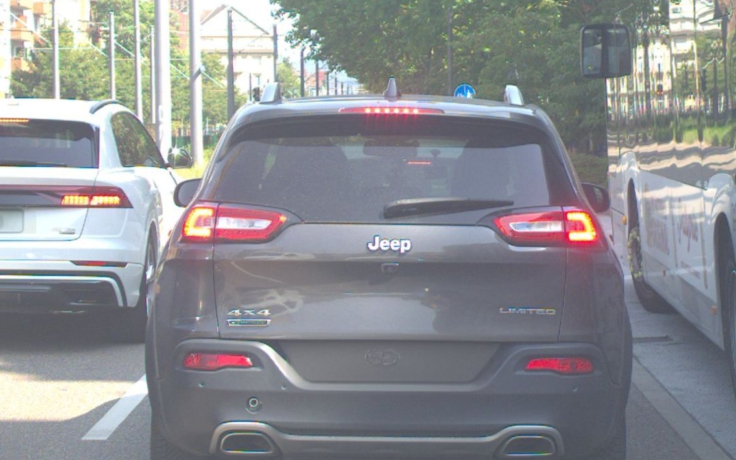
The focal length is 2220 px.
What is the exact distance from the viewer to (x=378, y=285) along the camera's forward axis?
7.82 m

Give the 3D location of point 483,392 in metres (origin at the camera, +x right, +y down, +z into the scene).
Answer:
(0.41, 0.57, 7.86)

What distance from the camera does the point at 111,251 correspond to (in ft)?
47.0

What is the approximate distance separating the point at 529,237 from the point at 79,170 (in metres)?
7.02

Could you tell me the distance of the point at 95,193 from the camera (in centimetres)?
1445

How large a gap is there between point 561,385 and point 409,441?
1.87 feet

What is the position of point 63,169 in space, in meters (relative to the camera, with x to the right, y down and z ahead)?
(-1.97, -0.39, 14.43)

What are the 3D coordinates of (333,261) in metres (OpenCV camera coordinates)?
(-0.12, 0.11, 7.83)

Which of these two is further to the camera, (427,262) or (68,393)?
(68,393)

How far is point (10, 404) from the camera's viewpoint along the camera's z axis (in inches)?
472

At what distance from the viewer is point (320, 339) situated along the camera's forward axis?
7.86 m

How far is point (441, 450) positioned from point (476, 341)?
0.40 metres

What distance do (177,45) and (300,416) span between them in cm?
3916

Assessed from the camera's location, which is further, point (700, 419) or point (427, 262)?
point (700, 419)

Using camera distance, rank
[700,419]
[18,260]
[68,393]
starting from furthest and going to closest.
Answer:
1. [18,260]
2. [68,393]
3. [700,419]

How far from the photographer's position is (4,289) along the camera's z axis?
1429 centimetres

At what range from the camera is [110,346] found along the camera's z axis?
15.0m

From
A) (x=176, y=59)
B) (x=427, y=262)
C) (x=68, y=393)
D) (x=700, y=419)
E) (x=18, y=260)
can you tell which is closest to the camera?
(x=427, y=262)

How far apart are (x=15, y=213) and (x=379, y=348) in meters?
6.76

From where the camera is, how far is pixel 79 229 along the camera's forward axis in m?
14.3

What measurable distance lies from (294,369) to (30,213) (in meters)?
6.62

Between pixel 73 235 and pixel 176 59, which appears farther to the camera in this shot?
pixel 176 59

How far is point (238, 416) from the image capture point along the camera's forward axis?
7.86 metres
